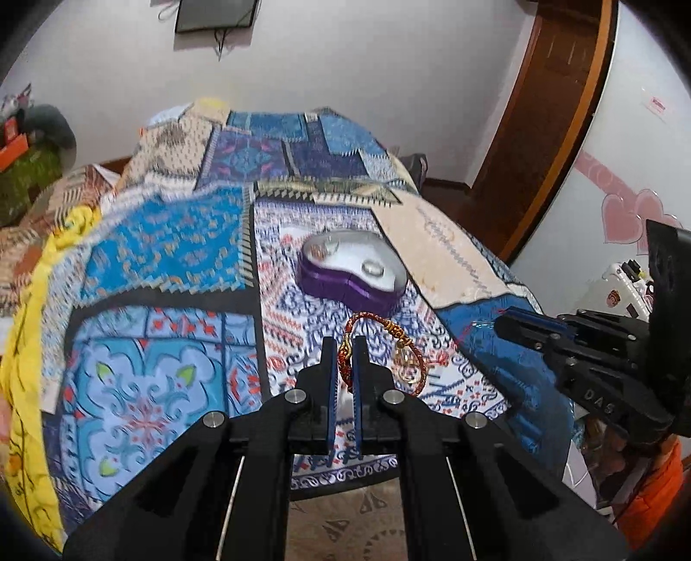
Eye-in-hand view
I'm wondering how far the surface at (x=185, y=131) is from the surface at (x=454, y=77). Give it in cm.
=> 175.8
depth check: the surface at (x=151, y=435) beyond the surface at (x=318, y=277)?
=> no
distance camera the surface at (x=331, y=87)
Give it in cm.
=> 124.5
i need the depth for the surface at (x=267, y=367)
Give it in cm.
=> 19.0
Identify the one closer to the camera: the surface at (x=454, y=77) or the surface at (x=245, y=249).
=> surface at (x=245, y=249)
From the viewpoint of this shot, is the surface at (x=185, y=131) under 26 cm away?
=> no
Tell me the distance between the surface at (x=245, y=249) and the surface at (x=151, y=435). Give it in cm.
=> 20.6
